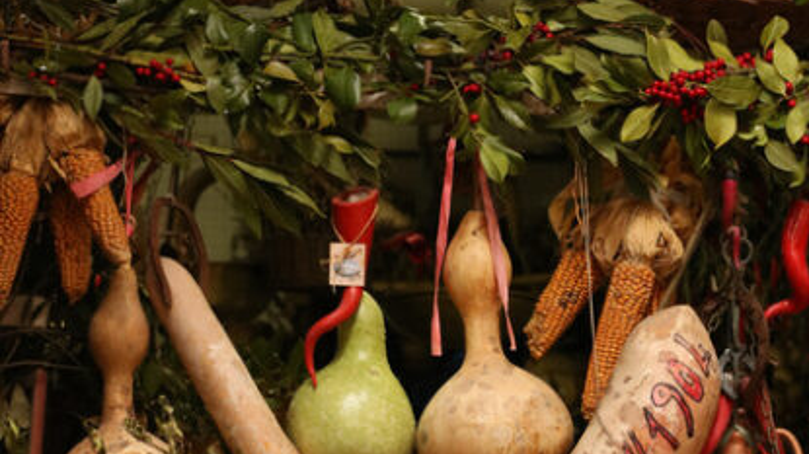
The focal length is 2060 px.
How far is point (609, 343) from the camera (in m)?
3.832
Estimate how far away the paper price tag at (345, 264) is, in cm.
377.7
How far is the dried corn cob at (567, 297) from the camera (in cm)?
386.3
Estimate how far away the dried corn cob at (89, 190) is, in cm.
366.4
